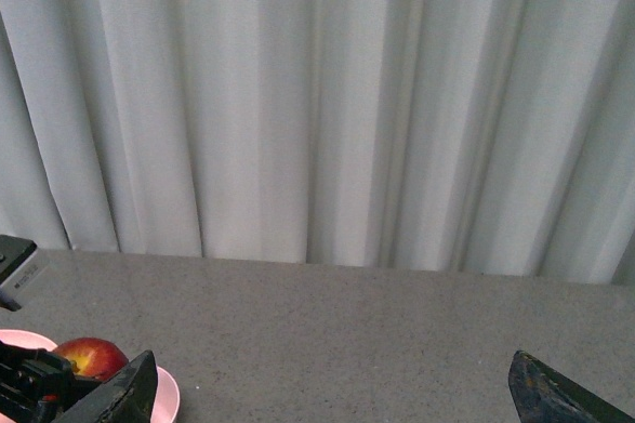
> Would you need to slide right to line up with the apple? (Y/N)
N
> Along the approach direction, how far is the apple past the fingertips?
Approximately 0.198 metres
